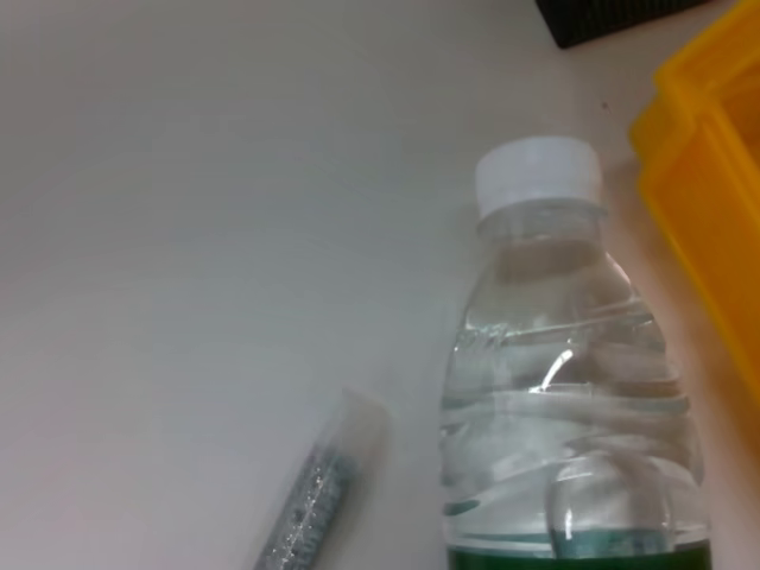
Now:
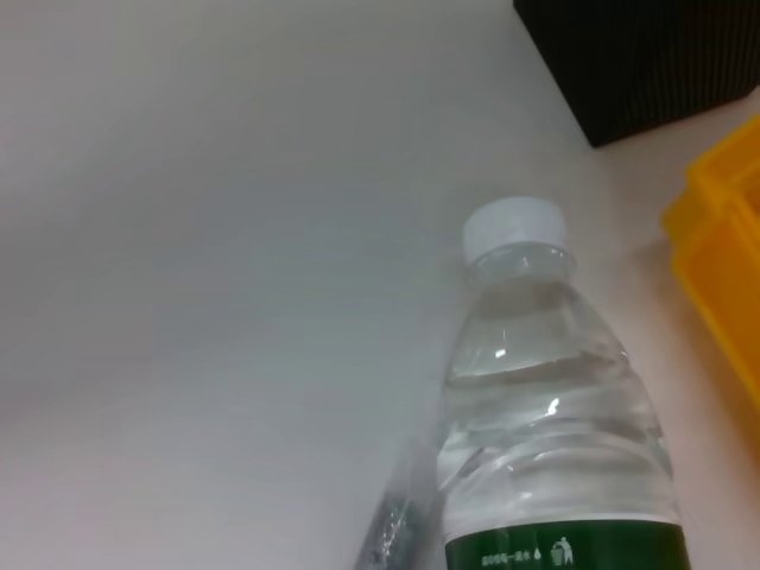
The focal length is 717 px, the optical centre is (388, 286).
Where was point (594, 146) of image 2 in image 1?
[562, 47]
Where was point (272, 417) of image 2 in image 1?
[186, 363]
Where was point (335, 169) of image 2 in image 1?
[259, 76]
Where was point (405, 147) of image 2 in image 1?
[342, 50]
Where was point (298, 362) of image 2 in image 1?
[216, 301]
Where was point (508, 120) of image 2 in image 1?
[463, 17]
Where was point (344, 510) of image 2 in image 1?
[267, 464]
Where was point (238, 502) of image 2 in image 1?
[146, 457]
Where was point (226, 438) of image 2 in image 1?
[133, 387]
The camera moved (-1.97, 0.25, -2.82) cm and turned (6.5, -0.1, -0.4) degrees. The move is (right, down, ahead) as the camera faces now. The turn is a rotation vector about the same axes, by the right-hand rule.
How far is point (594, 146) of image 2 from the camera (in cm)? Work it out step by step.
In image 1: (562, 47)
Lens distortion: small
Corrected for the turn = (562, 47) rotated by (-6.5, 0.1, 0.4) degrees = (559, 136)
Shift in x = 559 - 594 = -35 px
Pixels from centre = 559 - 388 = 171 px
Depth = (focal length * move right - pixels from centre * move ahead) / shift = (717 * (-1.97) - 171 * (-2.82)) / (-35) = (-1412.49 - (-482.22)) / (-35) = -930.27 / (-35) = 26.6 cm
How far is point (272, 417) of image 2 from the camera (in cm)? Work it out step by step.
In image 1: (186, 363)
Lens distortion: small
Corrected for the turn = (186, 363) rotated by (-6.5, 0.1, 0.4) degrees = (183, 445)
Shift in x = 183 - 272 = -89 px
Pixels from centre = 183 - 388 = -205 px
Depth = (focal length * move right - pixels from centre * move ahead) / shift = (717 * (-1.97) - (-205) * (-2.82)) / (-89) = (-1412.49 - 578.1) / (-89) = -1990.59 / (-89) = 22.4 cm
